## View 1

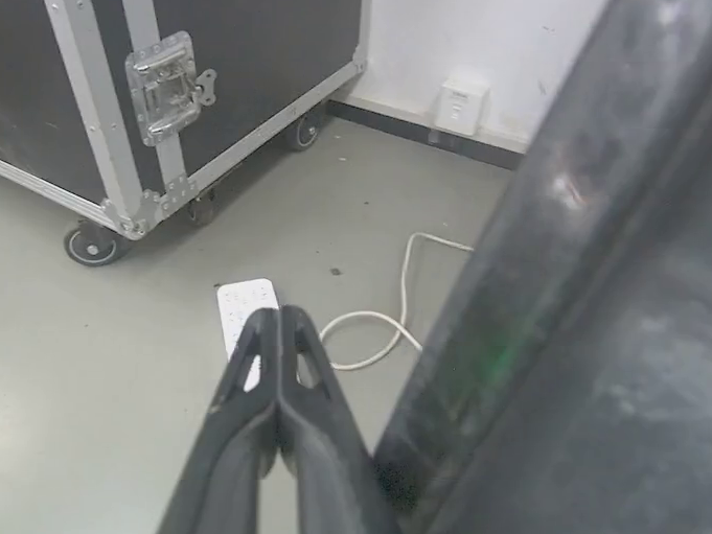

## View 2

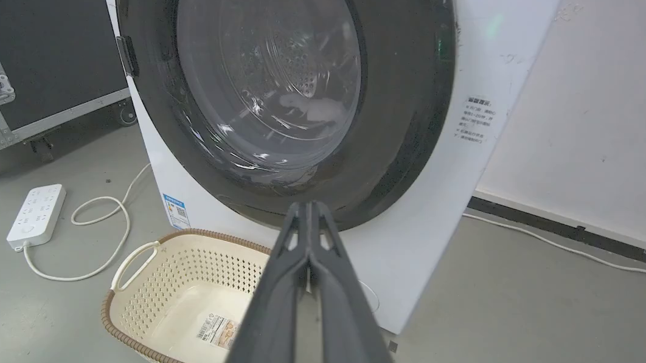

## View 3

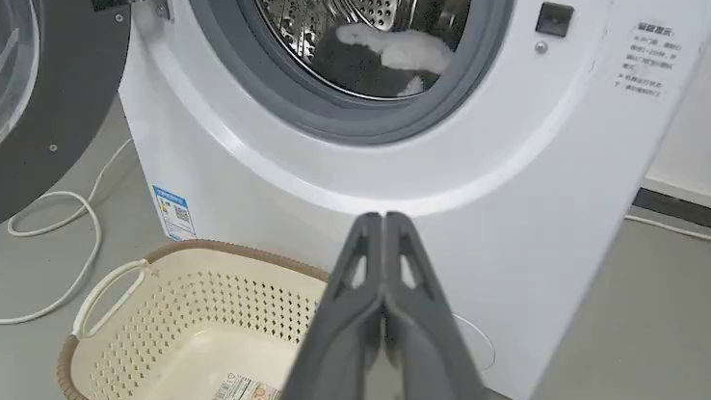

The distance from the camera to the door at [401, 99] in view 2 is 31 centimeters.
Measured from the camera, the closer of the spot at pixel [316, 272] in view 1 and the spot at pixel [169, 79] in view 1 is the spot at pixel [169, 79] in view 1.
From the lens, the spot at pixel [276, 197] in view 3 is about 59 centimeters away.
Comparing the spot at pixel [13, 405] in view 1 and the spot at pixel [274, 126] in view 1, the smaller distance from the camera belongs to the spot at pixel [13, 405] in view 1.
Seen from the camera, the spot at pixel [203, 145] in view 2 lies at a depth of 49 centimeters.
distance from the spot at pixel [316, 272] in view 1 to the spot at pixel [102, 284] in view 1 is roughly 39 centimeters
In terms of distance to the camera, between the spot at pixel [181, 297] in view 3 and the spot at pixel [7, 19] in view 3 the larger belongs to the spot at pixel [181, 297] in view 3.
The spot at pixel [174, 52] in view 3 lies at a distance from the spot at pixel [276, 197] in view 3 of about 21 centimeters.
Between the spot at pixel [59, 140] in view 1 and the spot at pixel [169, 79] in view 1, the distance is 18 centimeters.
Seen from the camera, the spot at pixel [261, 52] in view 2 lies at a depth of 44 centimeters.
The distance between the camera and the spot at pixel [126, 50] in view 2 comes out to 45 centimeters.
